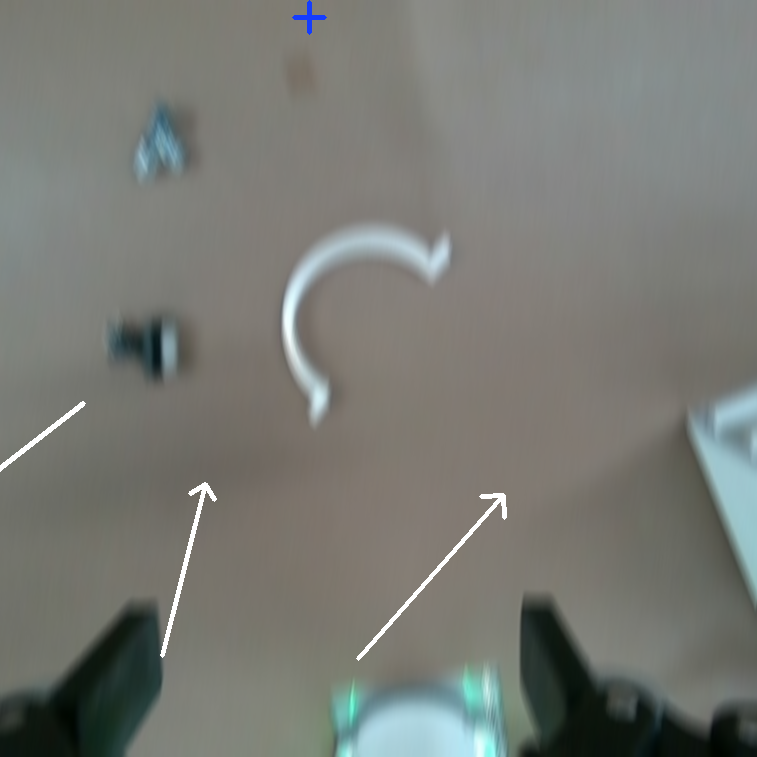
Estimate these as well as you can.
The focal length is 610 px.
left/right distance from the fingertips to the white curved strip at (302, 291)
Left: 6.3 centimeters.
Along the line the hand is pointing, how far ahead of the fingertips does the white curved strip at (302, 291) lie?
Approx. 40.4 centimeters.
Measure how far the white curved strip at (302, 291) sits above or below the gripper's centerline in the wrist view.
Up: 11.3 centimeters.
